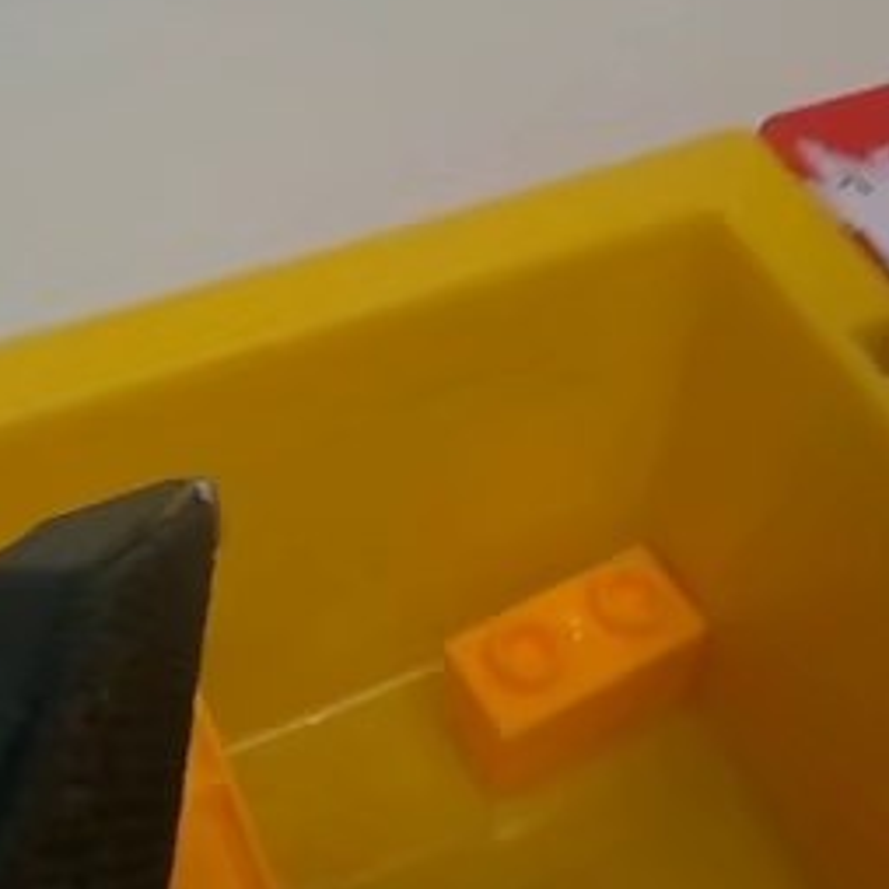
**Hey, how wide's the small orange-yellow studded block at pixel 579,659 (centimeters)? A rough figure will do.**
2cm.

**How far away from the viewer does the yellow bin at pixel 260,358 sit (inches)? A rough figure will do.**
5in.

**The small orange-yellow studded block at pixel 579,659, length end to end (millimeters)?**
34mm.

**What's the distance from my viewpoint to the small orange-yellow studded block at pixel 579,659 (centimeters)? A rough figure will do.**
18cm.

